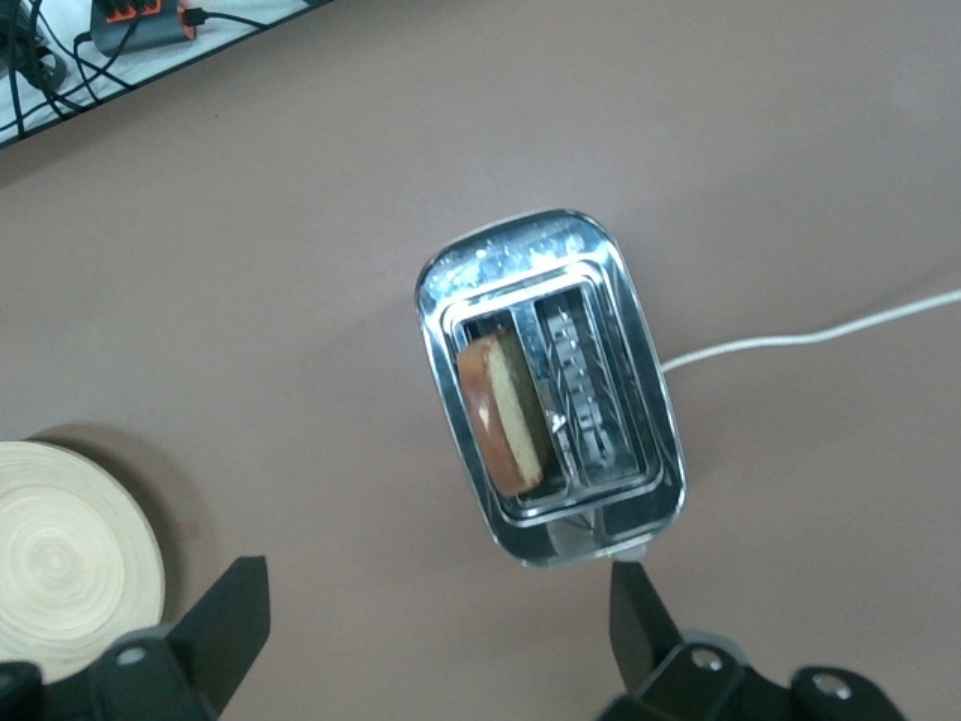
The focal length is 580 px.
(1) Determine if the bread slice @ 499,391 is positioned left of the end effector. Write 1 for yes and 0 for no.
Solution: 0
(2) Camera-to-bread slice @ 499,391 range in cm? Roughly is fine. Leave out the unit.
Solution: 38
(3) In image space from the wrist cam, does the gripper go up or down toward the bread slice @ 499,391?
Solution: up
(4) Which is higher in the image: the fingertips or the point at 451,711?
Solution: the fingertips
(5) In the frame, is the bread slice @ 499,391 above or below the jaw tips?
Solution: above
